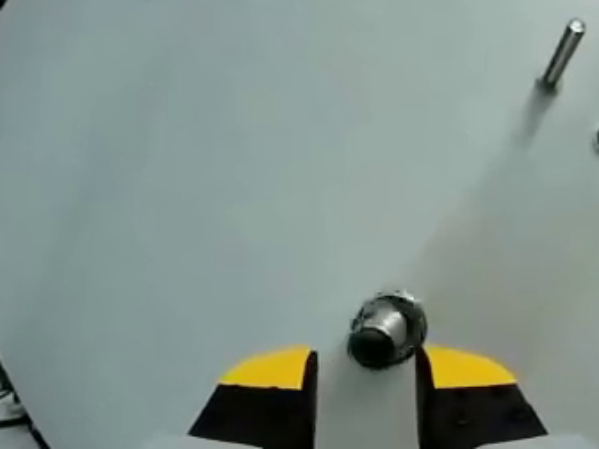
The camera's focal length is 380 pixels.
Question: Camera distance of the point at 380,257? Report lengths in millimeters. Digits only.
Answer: 201

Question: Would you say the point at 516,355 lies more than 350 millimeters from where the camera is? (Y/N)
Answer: N

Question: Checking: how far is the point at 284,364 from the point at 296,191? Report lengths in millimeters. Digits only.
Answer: 135

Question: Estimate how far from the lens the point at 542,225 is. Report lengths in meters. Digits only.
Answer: 0.172

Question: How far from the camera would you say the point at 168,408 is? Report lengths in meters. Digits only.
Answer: 0.239

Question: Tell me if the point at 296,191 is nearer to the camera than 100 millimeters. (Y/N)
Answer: N

